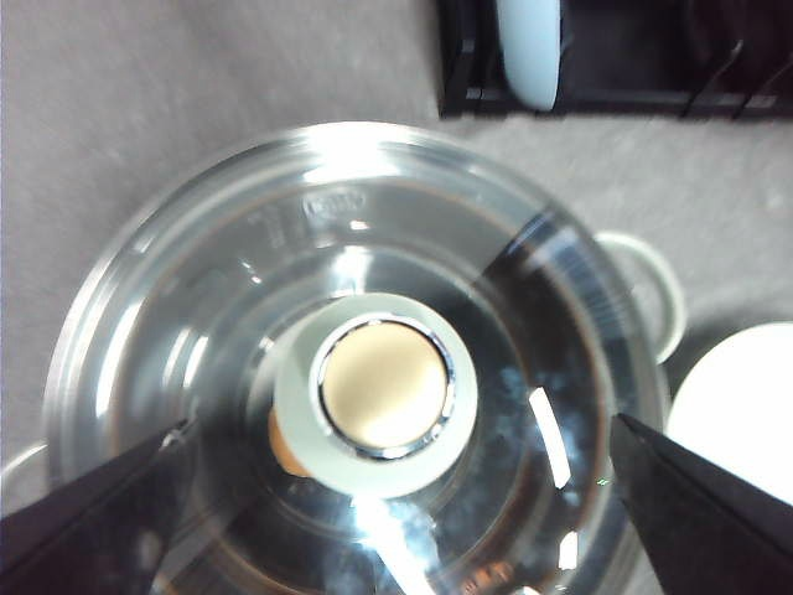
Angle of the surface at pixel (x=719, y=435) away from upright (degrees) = 88
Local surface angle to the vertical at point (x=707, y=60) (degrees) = 2
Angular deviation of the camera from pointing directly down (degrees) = 15
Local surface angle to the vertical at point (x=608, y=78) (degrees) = 87
